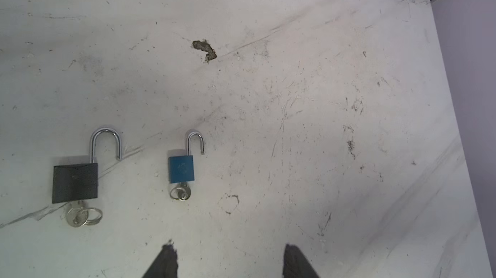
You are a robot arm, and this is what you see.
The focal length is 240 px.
(1) If the black padlock at 75,182 were shoved straight away from the small blue padlock at 181,168, which way would it slide in the camera's view, right or left?
Solution: left
(2) Suppose the black padlock at 75,182 leans over sideways onto the small blue padlock at 181,168. Which side of the black padlock at 75,182 should be propped, right or left, camera's view?
Solution: right
